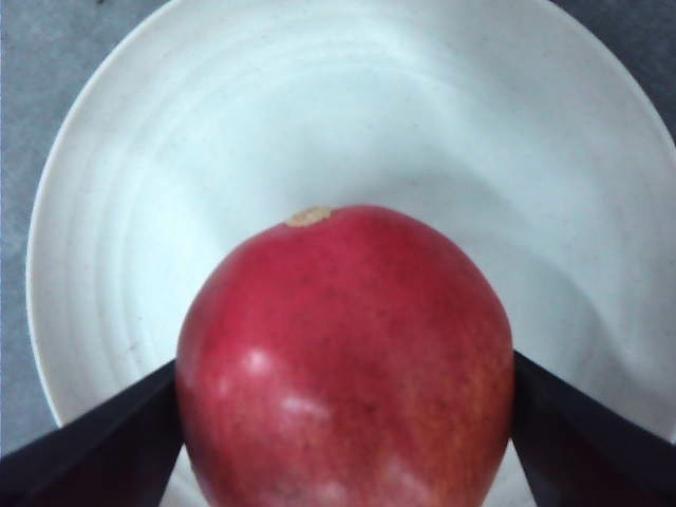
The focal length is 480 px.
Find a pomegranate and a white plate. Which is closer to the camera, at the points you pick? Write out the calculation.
Pomegranate: at (344, 353), depth ≈ 8.3 cm
White plate: at (318, 105), depth ≈ 16.4 cm
Depths: 8.3 < 16.4
Closer: pomegranate
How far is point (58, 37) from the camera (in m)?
0.17
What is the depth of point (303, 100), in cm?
16.4
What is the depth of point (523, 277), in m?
0.16
